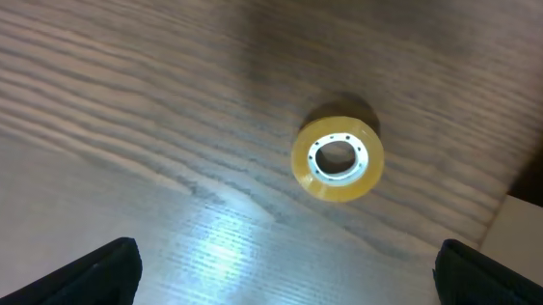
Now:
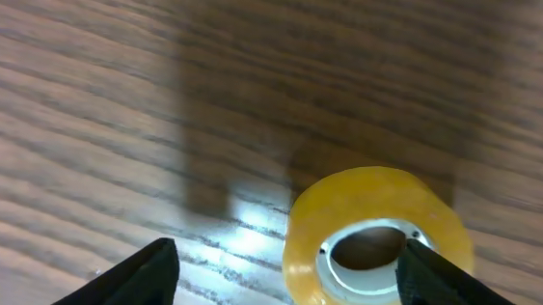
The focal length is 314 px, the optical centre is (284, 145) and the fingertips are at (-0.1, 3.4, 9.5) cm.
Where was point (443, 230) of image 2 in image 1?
[368, 139]
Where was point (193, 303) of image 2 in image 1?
[236, 196]
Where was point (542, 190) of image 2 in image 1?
[424, 131]
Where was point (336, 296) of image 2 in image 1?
[317, 177]
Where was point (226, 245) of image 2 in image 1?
[259, 160]
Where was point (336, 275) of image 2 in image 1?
[317, 167]
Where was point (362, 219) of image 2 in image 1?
[329, 132]
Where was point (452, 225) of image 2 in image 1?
[375, 140]
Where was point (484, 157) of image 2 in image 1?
[394, 113]
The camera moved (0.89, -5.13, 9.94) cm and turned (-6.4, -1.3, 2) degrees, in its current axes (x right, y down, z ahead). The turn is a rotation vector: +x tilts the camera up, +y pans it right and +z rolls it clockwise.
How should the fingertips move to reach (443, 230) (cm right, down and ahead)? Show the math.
Match in image 1: (368, 139)
Lens distortion: small
Without the rotation = (368, 139) rotated by (6.4, 1.3, -2) degrees = (376, 100)
Shift in y = 100 - 230 = -130 px
Pixels from centre = 100 - 145 = -45 px
Depth = (focal length × move down - pixels from centre × move ahead) / shift = (314 × (-5.13) - (-45) × 9.94) / (-130) = (-1610.82 - (-447.3)) / (-130) = -1163.52 / (-130) = 9.0 cm
Right of the camera = (x - centre x) × depth / focal length = (443 - 284) × 9.0 / 314 = 4.6 cm
Down from the camera = (y - centre y) × depth / focal length = (230 - 145) × 9.0 / 314 = 2.4 cm
From the fingertips = (right, down, depth) - fingertips = (4.6, 2.4, 9.0) - (-0.1, 3.4, 9.5) = (4.7, -1.0, -0.5) cm
If I closed now, would that point be between the fingertips? maybe
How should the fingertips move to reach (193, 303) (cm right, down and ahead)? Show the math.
Match in image 1: (236, 196)
Lens distortion: small
Without the rotation = (236, 196) rotated by (6.4, 1.3, -2) degrees = (245, 162)
Shift in y = 162 - 303 = -141 px
Pixels from centre = 162 - 145 = 17 px
Depth = (focal length × move down - pixels from centre × move ahead) / shift = (314 × (-5.13) - 17 × 9.94) / (-141) = (-1610.82 - 168.98) / (-141) = -1779.8 / (-141) = 12.6 cm
Right of the camera = (x - centre x) × depth / focal length = (193 - 284) × 12.6 / 314 = -3.7 cm
Down from the camera = (y - centre y) × depth / focal length = (303 - 145) × 12.6 / 314 = 6.3 cm
From the fingertips = (right, down, depth) - fingertips = (-3.7, 6.3, 12.6) - (-0.1, 3.4, 9.5) = (-3.6, 2.9, 3.1) cm
If I closed now, would that point be between the fingertips? no
